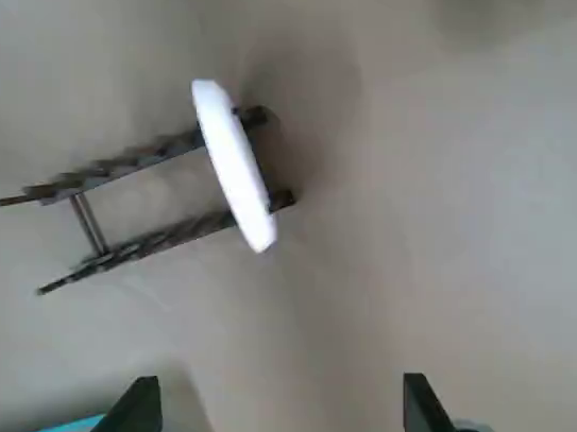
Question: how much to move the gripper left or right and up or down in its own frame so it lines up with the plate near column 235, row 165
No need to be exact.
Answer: left: 2 inches, up: 4 inches

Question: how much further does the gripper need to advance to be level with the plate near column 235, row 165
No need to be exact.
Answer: 8 inches

